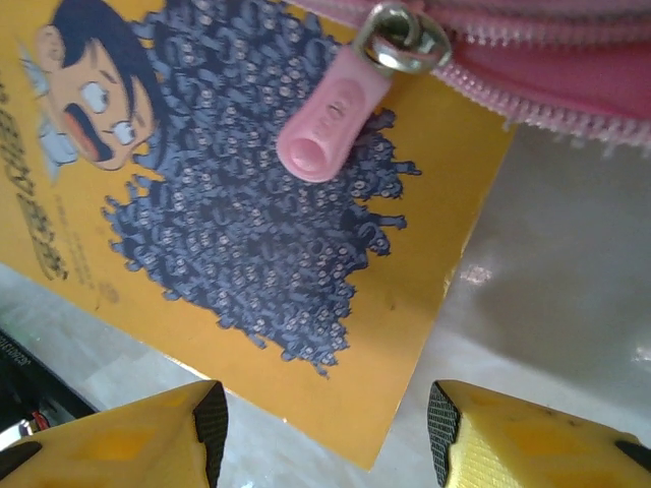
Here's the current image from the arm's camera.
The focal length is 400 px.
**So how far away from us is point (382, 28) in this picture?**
Roughly 6.4 centimetres from the viewpoint.

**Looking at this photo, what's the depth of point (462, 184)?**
About 7.8 centimetres.

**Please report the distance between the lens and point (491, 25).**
Maybe 6.3 centimetres.

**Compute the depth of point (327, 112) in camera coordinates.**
7.5 centimetres or so.

